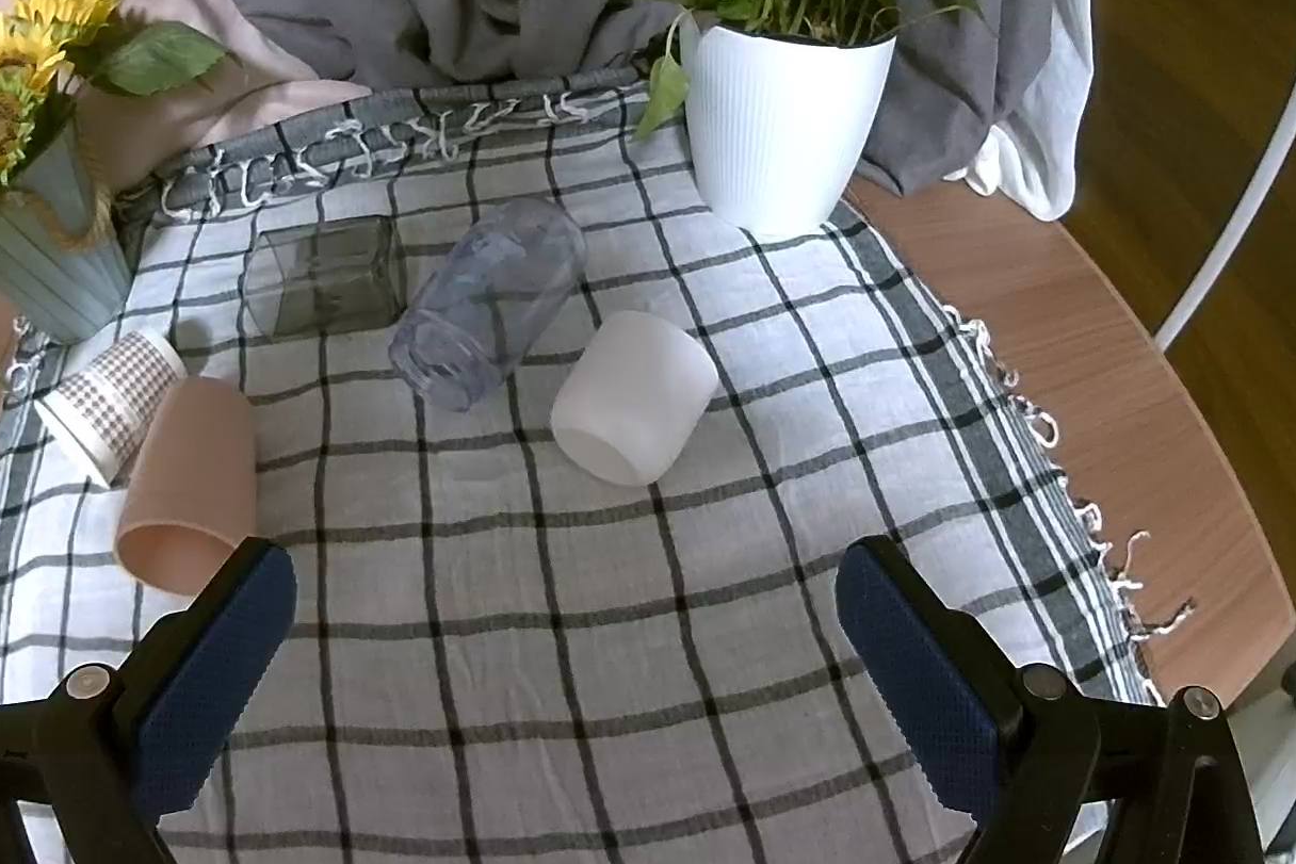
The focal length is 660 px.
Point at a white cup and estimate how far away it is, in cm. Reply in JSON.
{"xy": [636, 394], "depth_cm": 29.3}
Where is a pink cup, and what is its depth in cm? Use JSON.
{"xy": [189, 485], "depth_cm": 26.7}
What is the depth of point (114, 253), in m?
0.43
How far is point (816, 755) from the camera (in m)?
0.23
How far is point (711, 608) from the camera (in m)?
0.28
